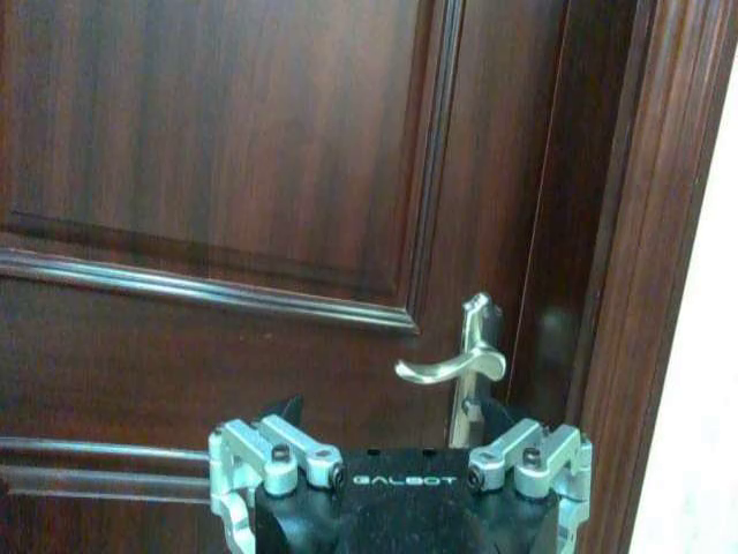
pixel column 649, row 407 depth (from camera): 13 inches
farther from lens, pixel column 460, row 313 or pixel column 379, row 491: pixel column 460, row 313
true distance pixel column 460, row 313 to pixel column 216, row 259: 10 inches
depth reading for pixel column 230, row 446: 6 inches
